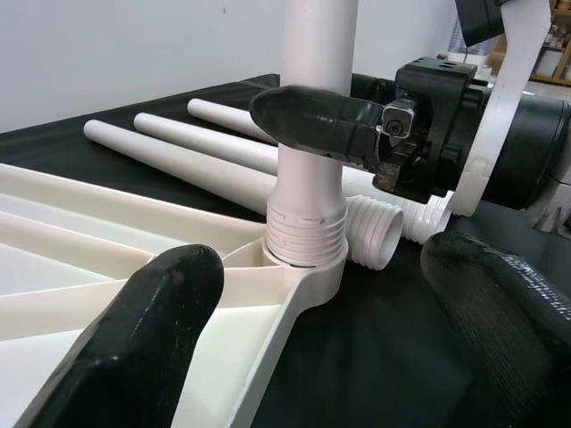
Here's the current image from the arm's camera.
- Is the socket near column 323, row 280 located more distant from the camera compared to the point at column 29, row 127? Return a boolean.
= false
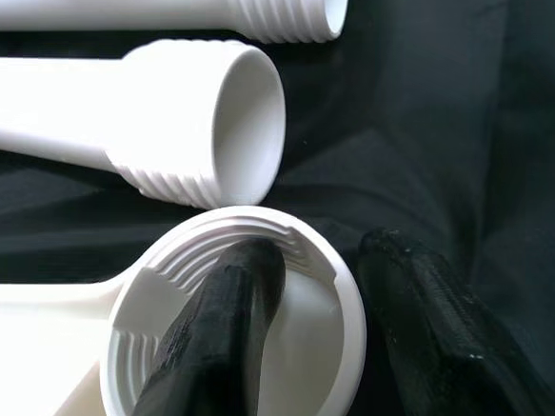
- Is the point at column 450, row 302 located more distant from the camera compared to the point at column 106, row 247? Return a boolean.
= false
